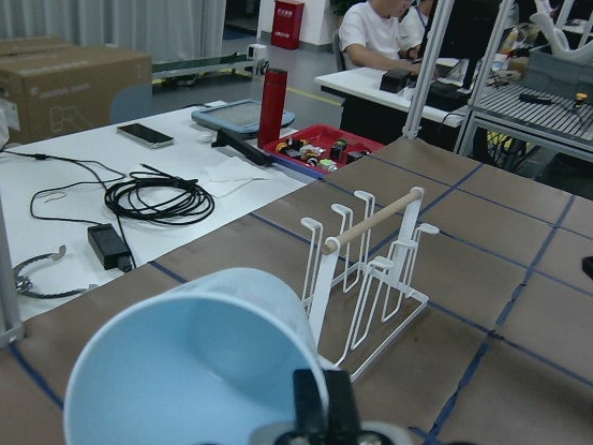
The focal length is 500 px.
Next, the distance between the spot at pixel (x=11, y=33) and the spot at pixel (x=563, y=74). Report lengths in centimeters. ~323.0cm
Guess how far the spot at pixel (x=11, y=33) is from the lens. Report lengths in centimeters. ~318.8cm
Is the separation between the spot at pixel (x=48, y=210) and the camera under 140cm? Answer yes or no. yes
